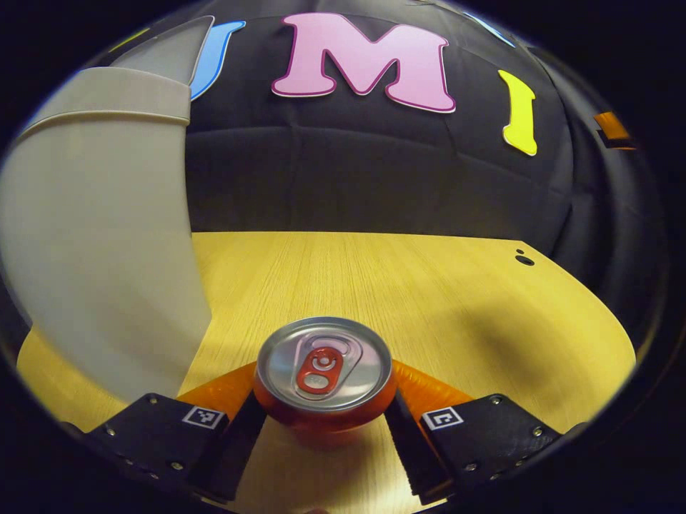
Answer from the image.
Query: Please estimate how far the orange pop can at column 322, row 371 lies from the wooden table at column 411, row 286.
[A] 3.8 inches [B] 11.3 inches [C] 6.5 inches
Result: B
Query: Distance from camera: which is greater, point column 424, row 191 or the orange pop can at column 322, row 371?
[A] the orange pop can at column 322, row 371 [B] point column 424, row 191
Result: B
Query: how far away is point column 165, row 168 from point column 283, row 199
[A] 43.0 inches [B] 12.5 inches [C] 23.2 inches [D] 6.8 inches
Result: B
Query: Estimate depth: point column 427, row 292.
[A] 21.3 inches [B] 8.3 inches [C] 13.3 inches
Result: C
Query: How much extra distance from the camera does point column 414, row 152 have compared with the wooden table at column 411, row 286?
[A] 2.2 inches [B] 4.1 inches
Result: A
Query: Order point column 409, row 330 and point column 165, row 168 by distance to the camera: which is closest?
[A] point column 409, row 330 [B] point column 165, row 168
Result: B
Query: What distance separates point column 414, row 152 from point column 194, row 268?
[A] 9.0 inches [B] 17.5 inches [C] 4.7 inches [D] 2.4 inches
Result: B
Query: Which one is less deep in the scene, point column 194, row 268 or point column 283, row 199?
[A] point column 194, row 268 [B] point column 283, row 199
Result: A
